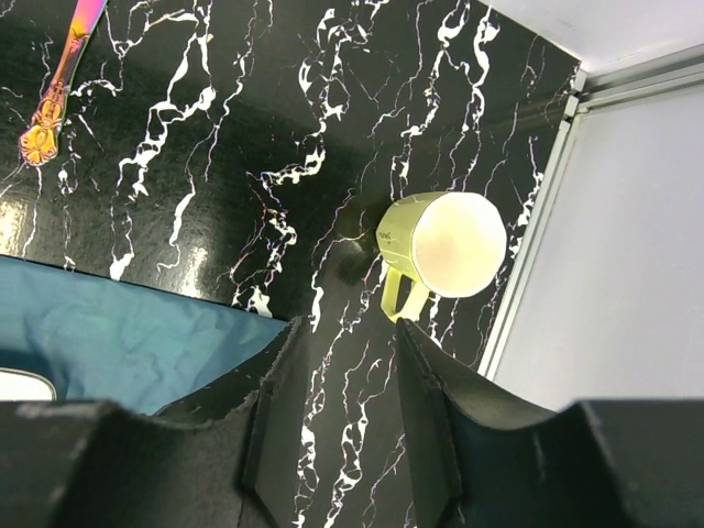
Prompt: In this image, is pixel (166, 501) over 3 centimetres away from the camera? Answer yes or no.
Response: yes

